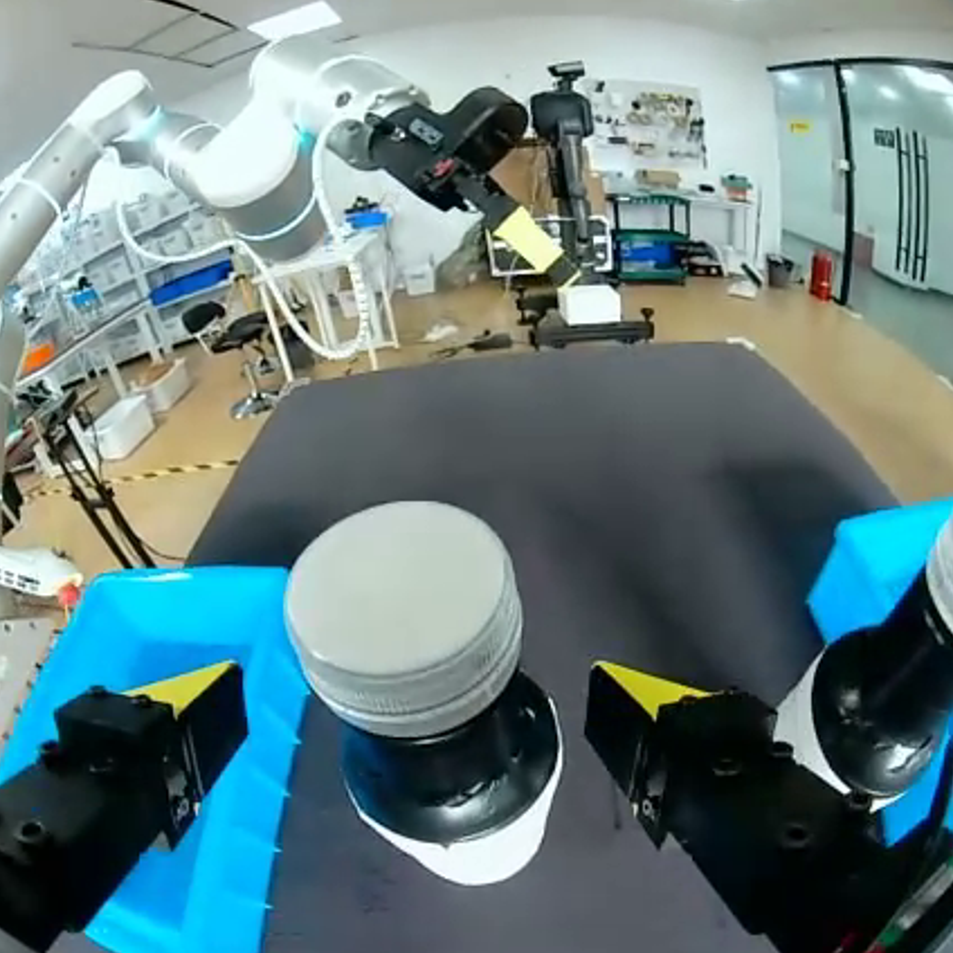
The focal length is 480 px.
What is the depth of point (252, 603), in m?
0.268
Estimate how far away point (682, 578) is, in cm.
29.5
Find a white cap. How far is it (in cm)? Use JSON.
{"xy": [405, 614], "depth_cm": 7.0}
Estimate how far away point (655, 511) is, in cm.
34.8
